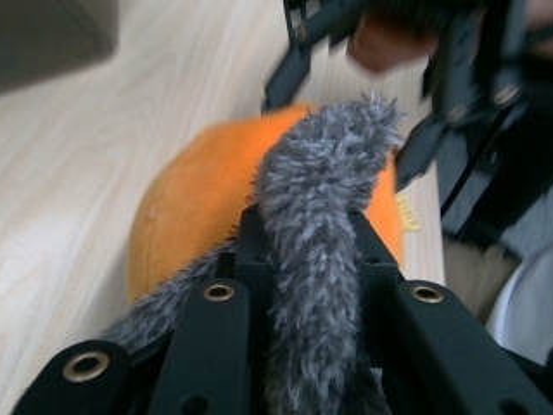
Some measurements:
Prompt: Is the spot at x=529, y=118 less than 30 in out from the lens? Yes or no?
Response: yes

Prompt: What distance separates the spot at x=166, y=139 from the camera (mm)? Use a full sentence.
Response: The distance between the lens and the spot at x=166, y=139 is 264 mm.

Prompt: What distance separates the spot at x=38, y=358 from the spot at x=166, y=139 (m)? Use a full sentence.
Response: The direct distance between the spot at x=38, y=358 and the spot at x=166, y=139 works out to 0.154 m.

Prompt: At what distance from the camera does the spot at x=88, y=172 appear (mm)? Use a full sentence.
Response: The camera is separated from the spot at x=88, y=172 by 235 mm.

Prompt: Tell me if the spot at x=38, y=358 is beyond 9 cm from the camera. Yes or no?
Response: yes

